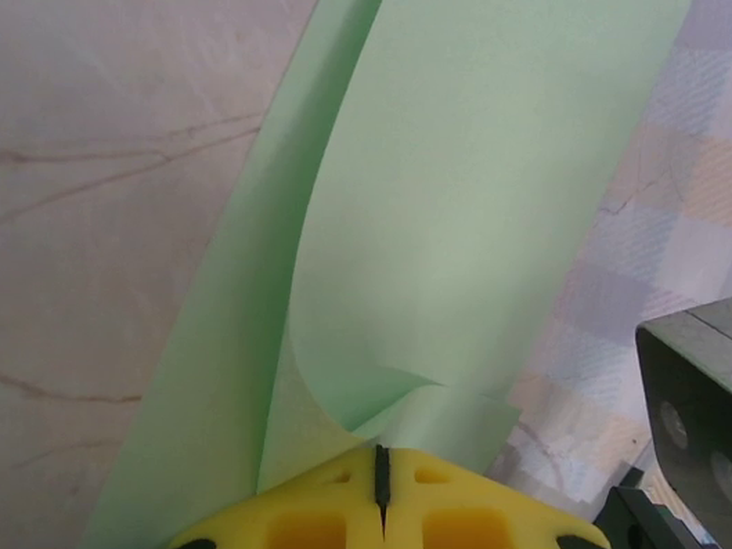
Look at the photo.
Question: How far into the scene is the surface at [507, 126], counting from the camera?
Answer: Roughly 9.2 cm.

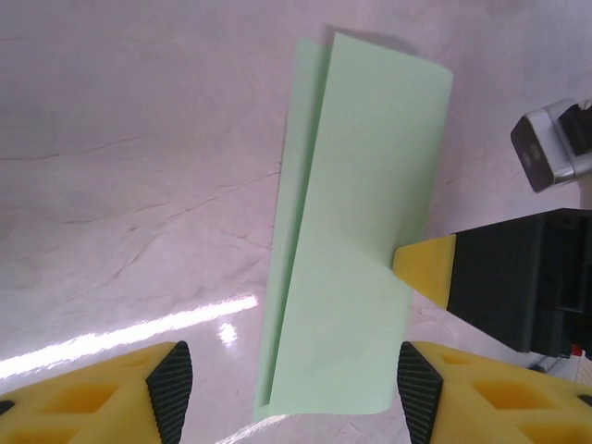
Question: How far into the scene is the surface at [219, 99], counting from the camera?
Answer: Roughly 15.0 cm.

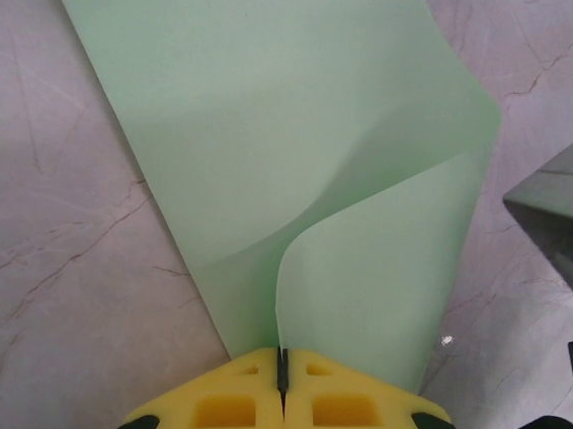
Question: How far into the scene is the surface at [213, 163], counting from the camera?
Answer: Roughly 8.5 cm.

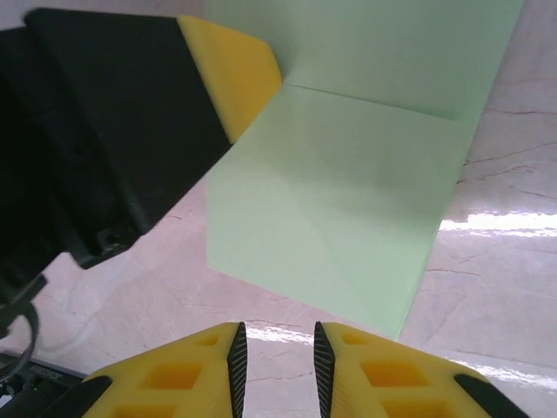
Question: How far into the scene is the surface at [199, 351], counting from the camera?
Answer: Roughly 7.2 cm.

